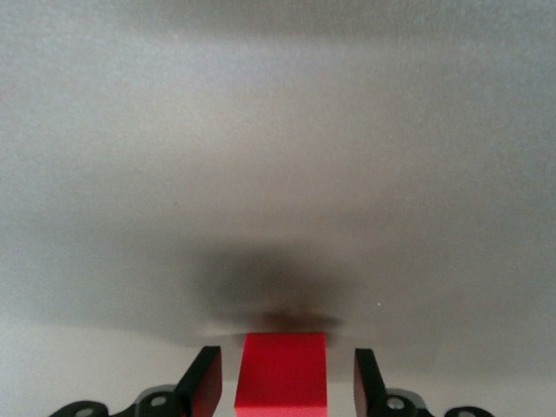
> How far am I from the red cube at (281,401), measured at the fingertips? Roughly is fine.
2 centimeters.
